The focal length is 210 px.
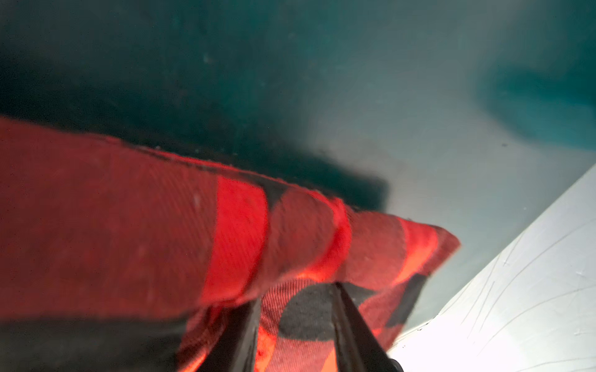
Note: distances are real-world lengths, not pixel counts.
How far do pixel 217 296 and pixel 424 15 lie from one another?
111mm

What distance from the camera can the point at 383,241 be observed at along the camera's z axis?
0.10 meters

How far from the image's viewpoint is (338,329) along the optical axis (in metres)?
0.08

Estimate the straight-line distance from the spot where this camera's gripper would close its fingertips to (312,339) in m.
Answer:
0.04

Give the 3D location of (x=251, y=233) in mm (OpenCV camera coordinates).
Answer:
(-14, 15, 65)

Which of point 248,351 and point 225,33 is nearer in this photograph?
point 225,33

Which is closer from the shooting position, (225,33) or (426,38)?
(225,33)

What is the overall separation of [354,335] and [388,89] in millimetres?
85

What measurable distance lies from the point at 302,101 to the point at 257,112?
17 mm

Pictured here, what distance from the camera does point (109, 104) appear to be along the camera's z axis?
5.4 centimetres

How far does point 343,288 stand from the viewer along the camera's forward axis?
0.09 m

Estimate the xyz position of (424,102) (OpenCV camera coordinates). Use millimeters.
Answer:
(59, -34, 96)

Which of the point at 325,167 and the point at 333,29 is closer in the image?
the point at 333,29

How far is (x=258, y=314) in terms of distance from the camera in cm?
8.7

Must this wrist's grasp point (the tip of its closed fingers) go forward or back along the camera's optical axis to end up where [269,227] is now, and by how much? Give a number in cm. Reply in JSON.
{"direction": "back", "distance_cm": 2.6}

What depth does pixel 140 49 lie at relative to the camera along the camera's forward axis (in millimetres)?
50

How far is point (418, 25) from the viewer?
0.245ft

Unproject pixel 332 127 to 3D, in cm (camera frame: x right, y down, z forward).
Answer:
(1.5, -2.0, 8.5)

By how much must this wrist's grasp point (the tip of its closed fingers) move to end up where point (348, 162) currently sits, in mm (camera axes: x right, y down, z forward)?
(26, -59, 5)

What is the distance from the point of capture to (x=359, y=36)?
0.07m

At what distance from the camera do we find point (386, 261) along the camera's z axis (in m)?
0.10

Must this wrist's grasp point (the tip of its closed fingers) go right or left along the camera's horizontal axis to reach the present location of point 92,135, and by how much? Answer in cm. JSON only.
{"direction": "left", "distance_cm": 5.2}

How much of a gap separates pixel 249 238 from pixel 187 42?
2.07 inches

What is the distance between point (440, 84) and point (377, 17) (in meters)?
0.05

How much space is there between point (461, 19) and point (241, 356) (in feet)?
0.45
